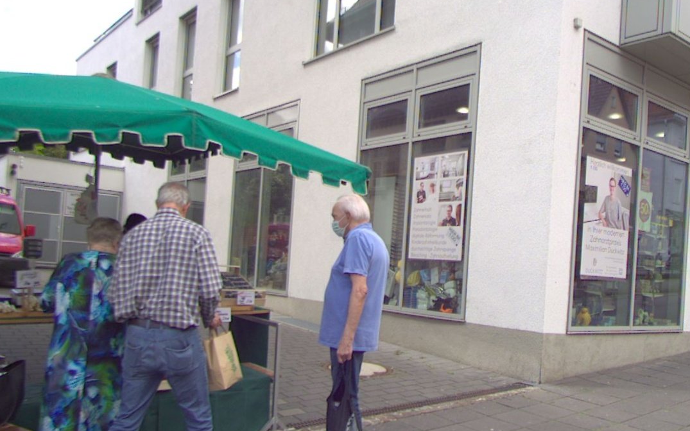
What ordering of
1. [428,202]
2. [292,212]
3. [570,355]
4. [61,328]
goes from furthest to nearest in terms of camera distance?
[292,212]
[428,202]
[570,355]
[61,328]

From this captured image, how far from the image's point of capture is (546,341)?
22.1 ft

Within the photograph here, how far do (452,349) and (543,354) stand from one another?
141 cm

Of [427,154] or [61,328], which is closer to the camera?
[61,328]

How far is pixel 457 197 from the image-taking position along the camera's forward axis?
8064mm

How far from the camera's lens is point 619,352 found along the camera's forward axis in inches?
297

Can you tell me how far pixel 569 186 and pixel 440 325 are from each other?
2371 mm

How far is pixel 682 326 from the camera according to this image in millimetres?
8470

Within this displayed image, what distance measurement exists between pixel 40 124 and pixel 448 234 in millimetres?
5737

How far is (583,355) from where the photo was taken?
7.11 m

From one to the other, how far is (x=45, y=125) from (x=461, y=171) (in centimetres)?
567

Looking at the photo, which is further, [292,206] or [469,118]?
[292,206]

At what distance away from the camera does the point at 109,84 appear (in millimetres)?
4294

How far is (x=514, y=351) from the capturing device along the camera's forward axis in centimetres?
704

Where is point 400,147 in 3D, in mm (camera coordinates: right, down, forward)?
(914, -1042, 10283)

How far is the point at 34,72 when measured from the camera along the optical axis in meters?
4.14

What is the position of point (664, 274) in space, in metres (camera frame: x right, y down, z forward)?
(11.49, 2.01, 22.03)

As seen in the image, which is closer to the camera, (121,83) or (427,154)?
(121,83)

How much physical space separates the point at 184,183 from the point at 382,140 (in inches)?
233

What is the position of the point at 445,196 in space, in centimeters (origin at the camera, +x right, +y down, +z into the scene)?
(132, -23, 823)

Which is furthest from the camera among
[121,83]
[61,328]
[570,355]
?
[570,355]

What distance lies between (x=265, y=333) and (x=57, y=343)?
72.5 inches

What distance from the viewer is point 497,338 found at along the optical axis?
23.8 feet
